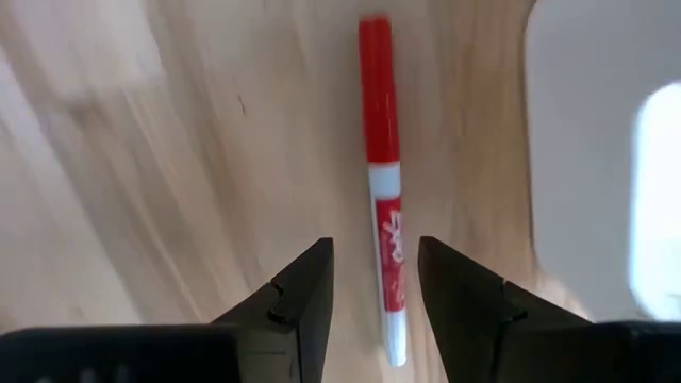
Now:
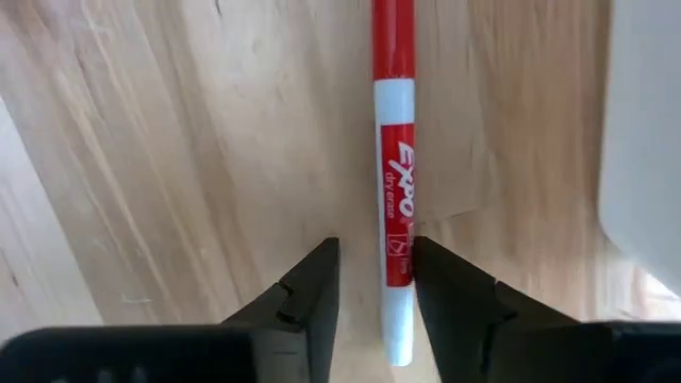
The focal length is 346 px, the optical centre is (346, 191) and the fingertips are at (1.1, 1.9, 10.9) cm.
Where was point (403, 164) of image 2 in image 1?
[394, 226]
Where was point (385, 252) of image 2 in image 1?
[382, 287]
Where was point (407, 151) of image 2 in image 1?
[396, 217]
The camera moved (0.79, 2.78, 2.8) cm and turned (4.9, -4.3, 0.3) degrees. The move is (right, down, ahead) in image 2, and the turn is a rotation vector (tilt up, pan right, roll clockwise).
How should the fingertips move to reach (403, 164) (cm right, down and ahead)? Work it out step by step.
Same point in image 1: (394, 226)
Lens distortion: small
Corrected for the turn = (394, 226) rotated by (-4.9, 4.3, -0.3) degrees = (422, 257)
Shift in y = 257 - 164 = 93 px
Pixels from centre = 257 - 191 = 66 px
Depth = (focal length * move down - pixels from centre * move ahead) / shift = (346 * 2.78 - 66 * 2.8) / 93 = (961.88 - 184.8) / 93 = 777.08 / 93 = 8.4 cm
Right of the camera = (x - centre x) * depth / focal length = (403 - 346) * 8.4 / 346 = 1.4 cm
Down from the camera = (y - centre y) * depth / focal length = (164 - 191) * 8.4 / 346 = -0.7 cm
Offset = (right, down, depth) - fingertips = (1.4, -0.7, 8.4) - (1.1, 1.9, 10.9) = (0.3, -2.6, -2.5) cm
Between the fingers? no
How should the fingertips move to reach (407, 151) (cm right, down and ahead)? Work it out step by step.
Same point in image 1: (396, 217)
Lens distortion: small
Corrected for the turn = (396, 217) rotated by (-4.9, 4.3, -0.3) degrees = (424, 247)
Shift in y = 247 - 151 = 96 px
Pixels from centre = 247 - 191 = 56 px
Depth = (focal length * move down - pixels from centre * move ahead) / shift = (346 * 2.78 - 56 * 2.8) / 96 = (961.88 - 156.8) / 96 = 805.08 / 96 = 8.4 cm
Right of the camera = (x - centre x) * depth / focal length = (407 - 346) * 8.4 / 346 = 1.5 cm
Down from the camera = (y - centre y) * depth / focal length = (151 - 191) * 8.4 / 346 = -1.0 cm
Offset = (right, down, depth) - fingertips = (1.5, -1.0, 8.4) - (1.1, 1.9, 10.9) = (0.4, -2.9, -2.5) cm
Between the fingers? no
